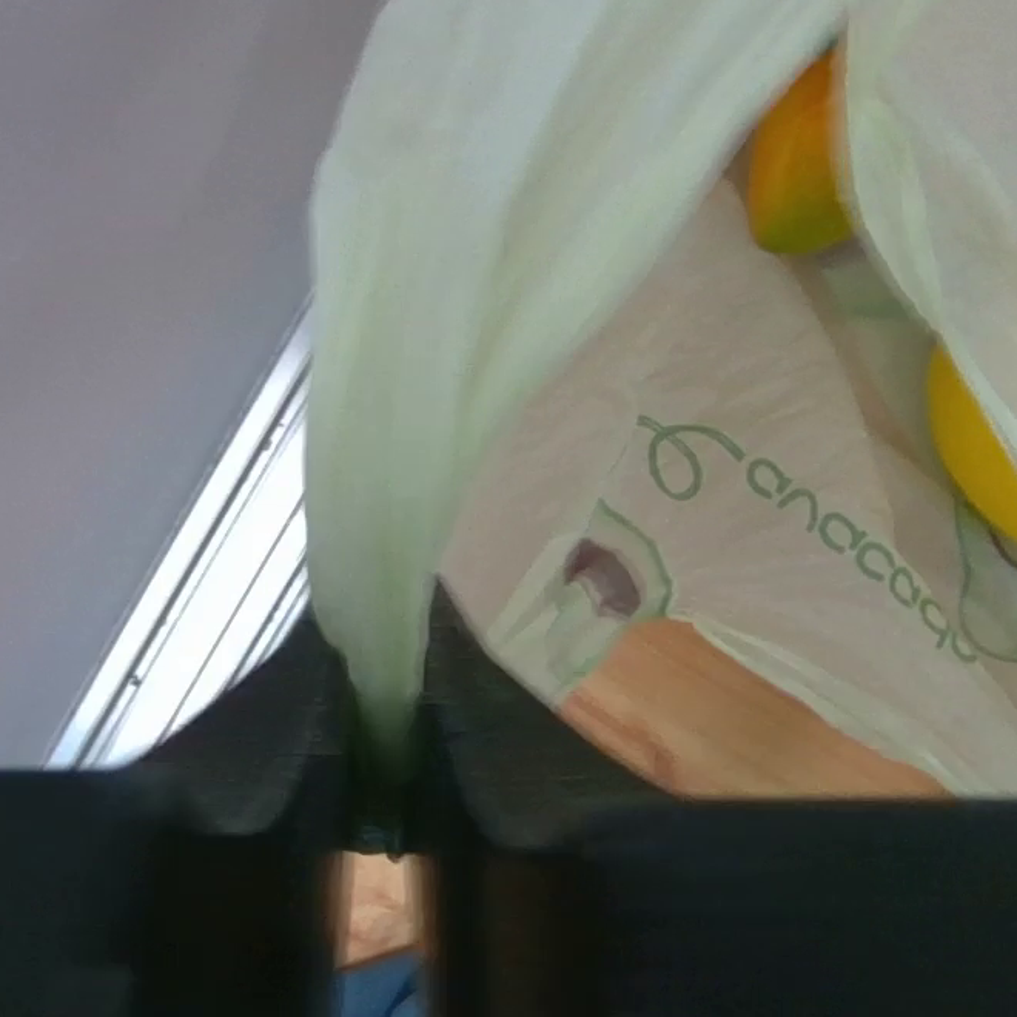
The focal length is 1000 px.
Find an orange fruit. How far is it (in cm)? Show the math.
Position in the image: (797, 151)
Edges: (746, 157), (833, 149)
Apparent size = √((833 - 746)² + (157 - 149)²) = 87 px
True size ≈ 2.3 cm
Distance from the camera = focal length × true size / apparent size = 1000 × 2.3 / 87 = 26.4 cm
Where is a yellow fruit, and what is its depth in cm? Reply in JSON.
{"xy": [983, 463], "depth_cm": 25.1}
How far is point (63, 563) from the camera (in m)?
0.326
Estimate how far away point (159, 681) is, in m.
0.322
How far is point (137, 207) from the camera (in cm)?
32.2
